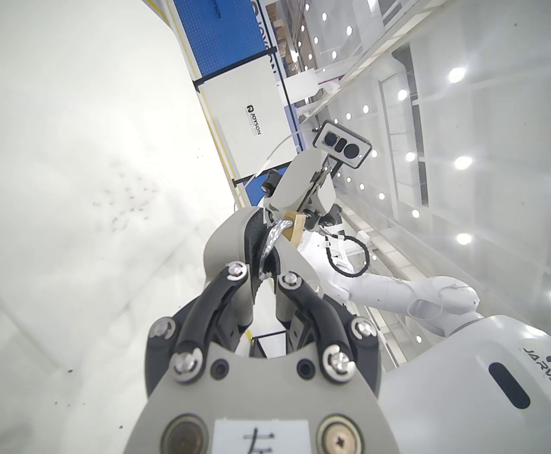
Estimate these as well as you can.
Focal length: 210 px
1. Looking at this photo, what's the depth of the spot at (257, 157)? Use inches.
118.6 in or so.
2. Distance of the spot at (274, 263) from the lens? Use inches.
It's 4.1 in away.
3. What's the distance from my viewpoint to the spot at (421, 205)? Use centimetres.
The depth is 483.0 cm.
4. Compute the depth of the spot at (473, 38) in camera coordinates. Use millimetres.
Approximately 2579 mm.
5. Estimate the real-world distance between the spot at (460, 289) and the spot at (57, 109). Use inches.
The distance is about 28.9 in.
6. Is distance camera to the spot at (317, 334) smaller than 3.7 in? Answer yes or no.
yes
